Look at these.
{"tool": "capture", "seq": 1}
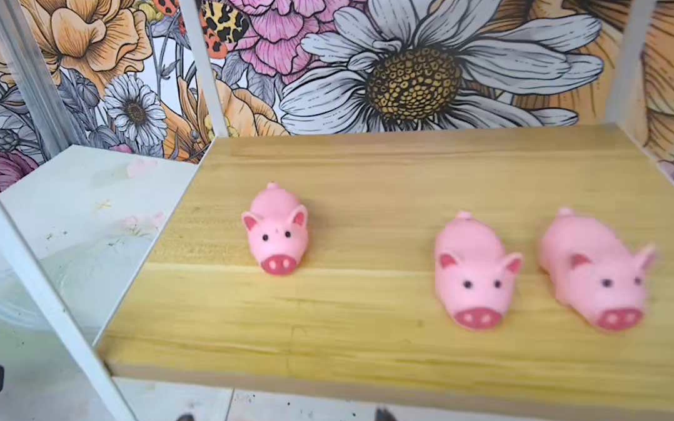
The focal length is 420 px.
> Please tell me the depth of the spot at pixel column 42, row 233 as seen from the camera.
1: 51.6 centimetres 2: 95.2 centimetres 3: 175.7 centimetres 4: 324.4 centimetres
1
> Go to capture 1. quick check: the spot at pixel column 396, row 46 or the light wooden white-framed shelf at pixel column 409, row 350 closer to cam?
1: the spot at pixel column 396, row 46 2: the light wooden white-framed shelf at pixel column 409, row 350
2
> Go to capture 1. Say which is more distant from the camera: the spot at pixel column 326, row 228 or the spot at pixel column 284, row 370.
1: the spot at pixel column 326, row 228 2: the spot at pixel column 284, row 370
1
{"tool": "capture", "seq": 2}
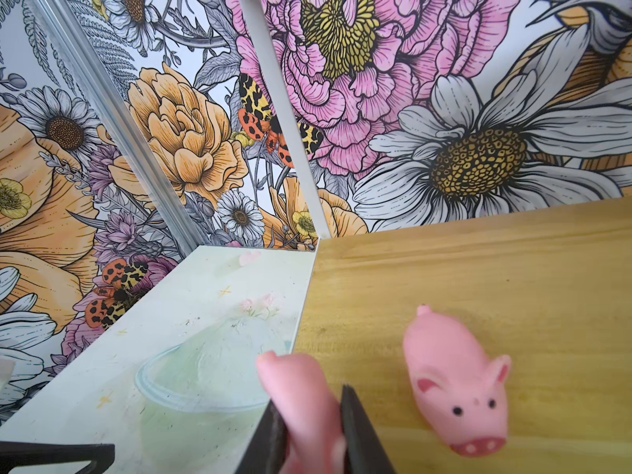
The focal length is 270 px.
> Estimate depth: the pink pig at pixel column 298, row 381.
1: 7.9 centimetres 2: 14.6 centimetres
1
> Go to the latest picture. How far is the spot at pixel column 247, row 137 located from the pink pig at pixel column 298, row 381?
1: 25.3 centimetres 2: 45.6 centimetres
2
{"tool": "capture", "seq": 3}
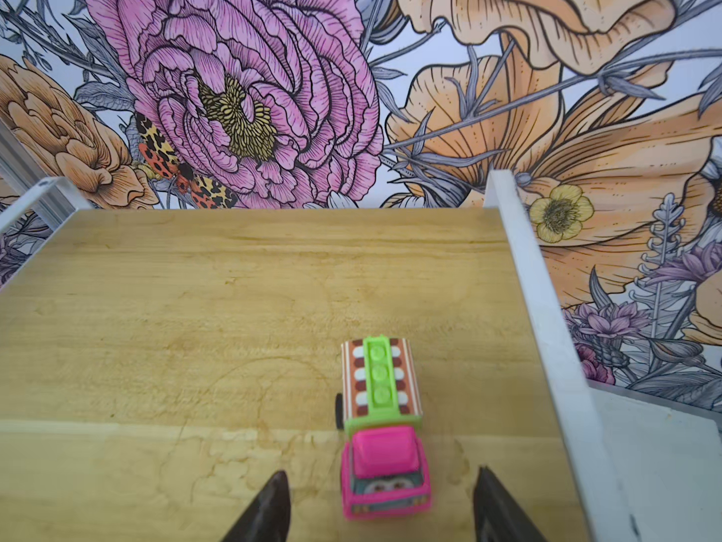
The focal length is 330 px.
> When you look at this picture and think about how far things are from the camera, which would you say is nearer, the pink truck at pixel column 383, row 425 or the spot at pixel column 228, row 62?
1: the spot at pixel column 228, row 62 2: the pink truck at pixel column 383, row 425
2
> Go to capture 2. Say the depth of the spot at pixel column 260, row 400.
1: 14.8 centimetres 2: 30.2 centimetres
2
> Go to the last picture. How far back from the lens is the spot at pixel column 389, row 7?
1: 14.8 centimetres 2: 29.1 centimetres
2
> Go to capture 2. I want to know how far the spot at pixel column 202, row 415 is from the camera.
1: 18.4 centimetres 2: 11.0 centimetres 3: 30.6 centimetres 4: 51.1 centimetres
3
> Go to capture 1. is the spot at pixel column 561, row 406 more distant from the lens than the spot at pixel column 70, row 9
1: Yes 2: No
2
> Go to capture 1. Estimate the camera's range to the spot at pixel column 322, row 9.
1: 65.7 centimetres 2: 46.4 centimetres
2
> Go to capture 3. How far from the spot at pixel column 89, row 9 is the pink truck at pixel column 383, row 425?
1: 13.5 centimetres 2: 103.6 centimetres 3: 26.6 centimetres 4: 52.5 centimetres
4
